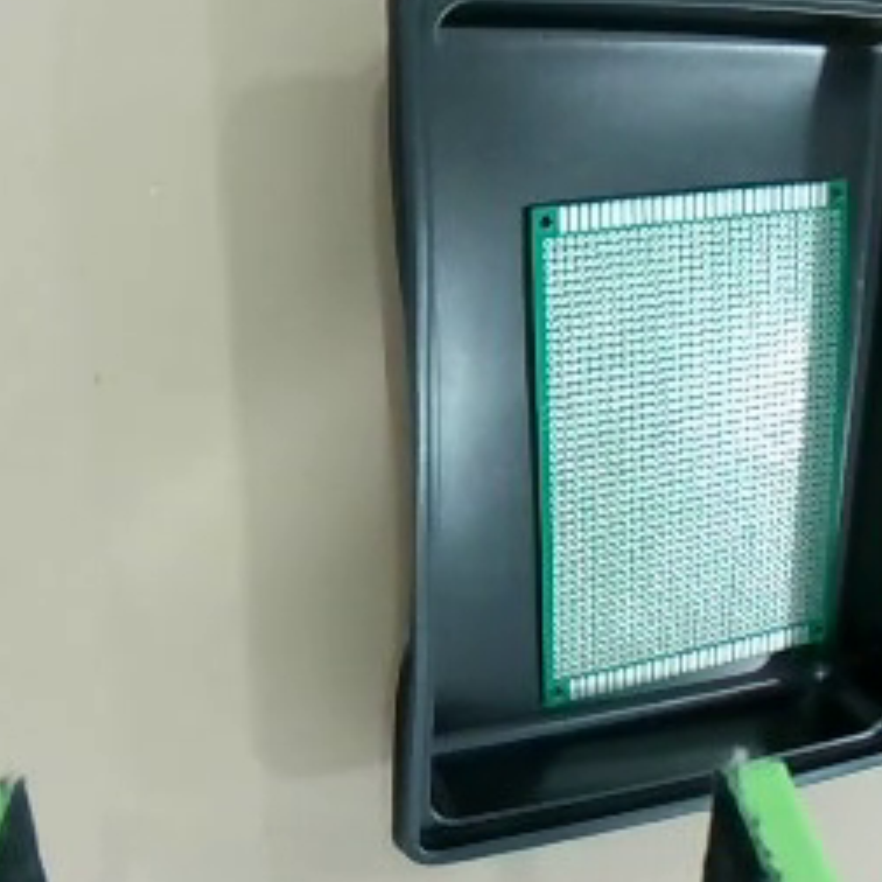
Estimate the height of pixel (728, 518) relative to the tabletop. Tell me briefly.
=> It's 0.0 inches up.
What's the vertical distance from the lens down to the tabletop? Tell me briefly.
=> It's 9.6 inches up.
